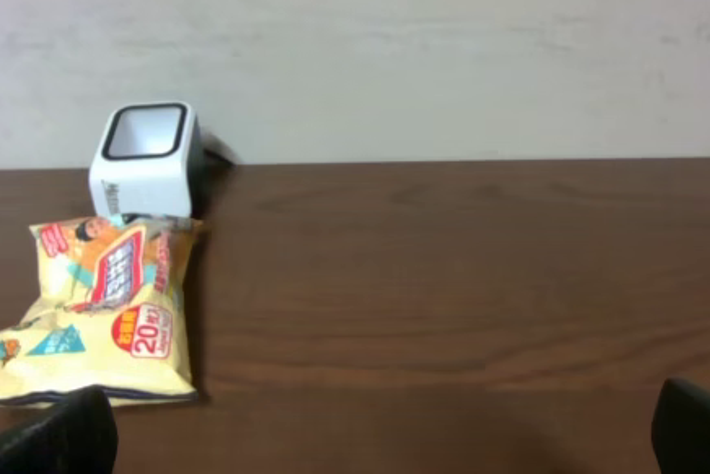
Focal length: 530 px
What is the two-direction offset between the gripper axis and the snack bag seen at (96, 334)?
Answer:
Left 160 mm, down 100 mm.
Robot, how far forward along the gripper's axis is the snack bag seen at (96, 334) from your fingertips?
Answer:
178 mm.
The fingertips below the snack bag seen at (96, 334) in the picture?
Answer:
Yes.
